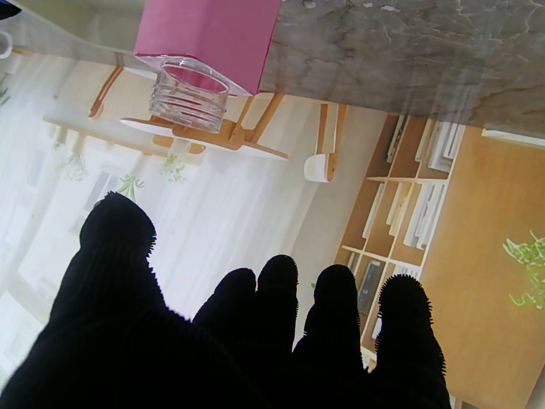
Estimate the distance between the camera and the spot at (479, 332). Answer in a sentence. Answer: Measured from the camera, the spot at (479, 332) is 39 cm away.
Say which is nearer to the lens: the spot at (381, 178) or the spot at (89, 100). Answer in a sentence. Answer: Looking at the spot at (381, 178) and the spot at (89, 100), what sits nearer the lens is the spot at (381, 178).
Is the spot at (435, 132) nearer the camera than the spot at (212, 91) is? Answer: No.
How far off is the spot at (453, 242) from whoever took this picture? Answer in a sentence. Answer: Relative to the camera, the spot at (453, 242) sits at a depth of 42 cm.
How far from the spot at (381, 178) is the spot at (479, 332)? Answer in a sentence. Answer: A straight line from the spot at (479, 332) to the spot at (381, 178) would be 23 cm long.
